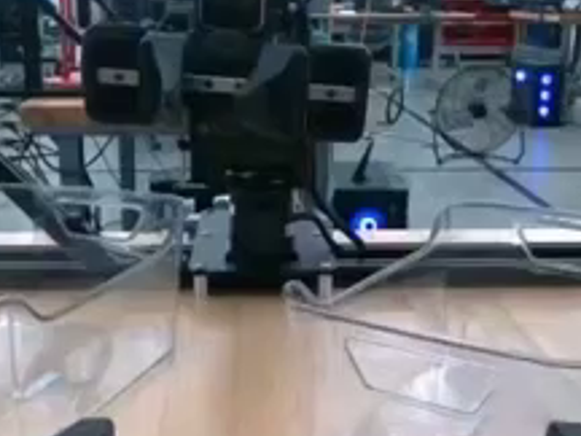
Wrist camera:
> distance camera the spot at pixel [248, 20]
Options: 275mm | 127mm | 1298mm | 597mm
597mm
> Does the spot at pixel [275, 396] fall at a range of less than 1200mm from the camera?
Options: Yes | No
Yes
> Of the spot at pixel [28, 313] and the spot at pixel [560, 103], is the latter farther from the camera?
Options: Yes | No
Yes
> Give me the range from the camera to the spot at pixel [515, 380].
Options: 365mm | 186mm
365mm
